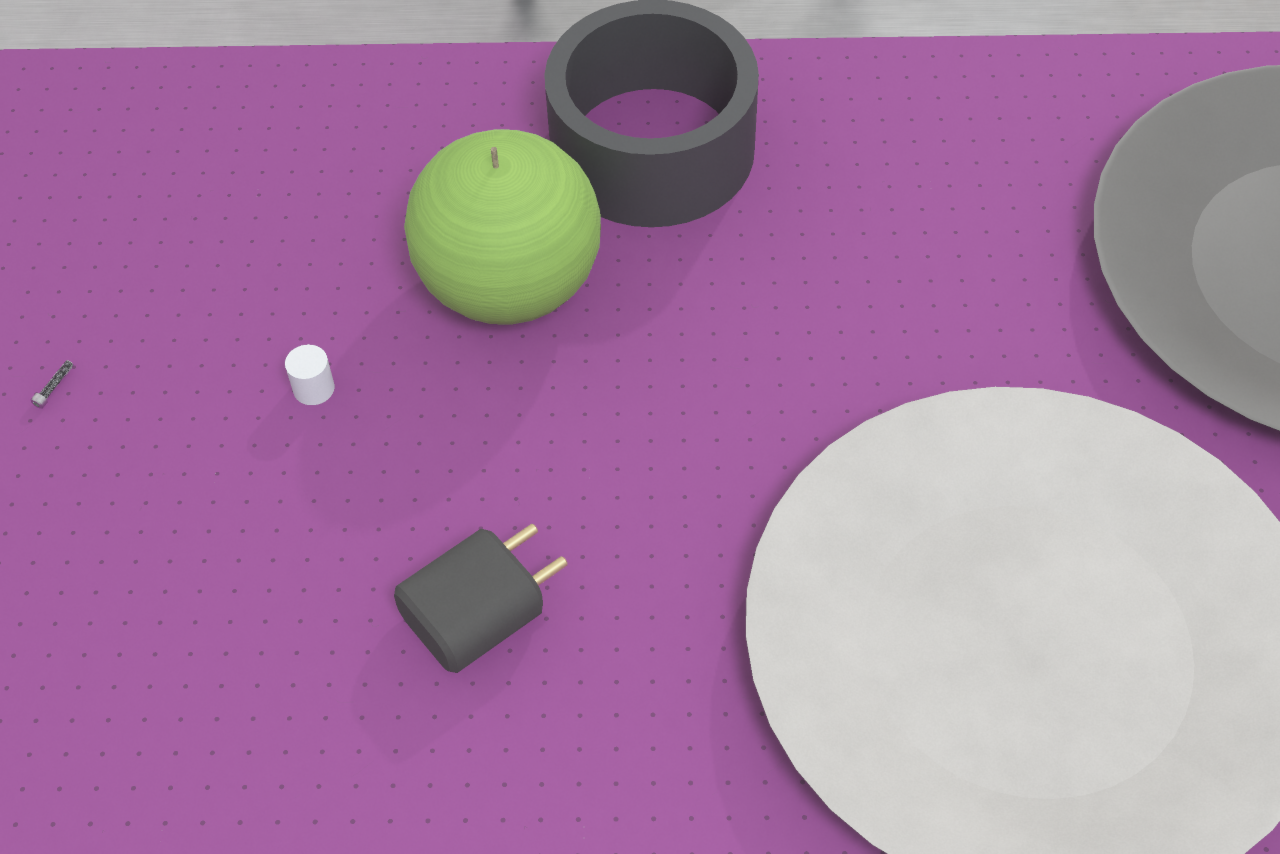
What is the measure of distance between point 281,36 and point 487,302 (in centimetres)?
141.3

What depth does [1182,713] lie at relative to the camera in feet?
2.208

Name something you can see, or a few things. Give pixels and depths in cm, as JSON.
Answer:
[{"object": "charger", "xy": [472, 597], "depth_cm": 68.1}]

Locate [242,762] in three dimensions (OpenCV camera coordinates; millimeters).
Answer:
(-147, 124, 672)

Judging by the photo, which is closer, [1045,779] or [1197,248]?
[1045,779]

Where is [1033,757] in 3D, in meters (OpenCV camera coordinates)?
(0.144, 0.121, 0.664)

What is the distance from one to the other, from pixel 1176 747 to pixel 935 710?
0.088 m

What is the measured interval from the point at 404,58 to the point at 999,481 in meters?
0.358

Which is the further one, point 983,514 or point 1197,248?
point 1197,248

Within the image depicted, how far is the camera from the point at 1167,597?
70.0 centimetres

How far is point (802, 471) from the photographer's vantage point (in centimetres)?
71.5

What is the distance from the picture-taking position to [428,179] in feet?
2.435

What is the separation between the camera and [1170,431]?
0.722 meters

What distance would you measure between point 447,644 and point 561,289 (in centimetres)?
16.2

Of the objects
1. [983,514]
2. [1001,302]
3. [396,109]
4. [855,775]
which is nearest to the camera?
[855,775]

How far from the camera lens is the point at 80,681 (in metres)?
0.692

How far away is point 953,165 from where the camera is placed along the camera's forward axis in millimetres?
830

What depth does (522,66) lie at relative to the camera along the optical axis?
87.0 centimetres
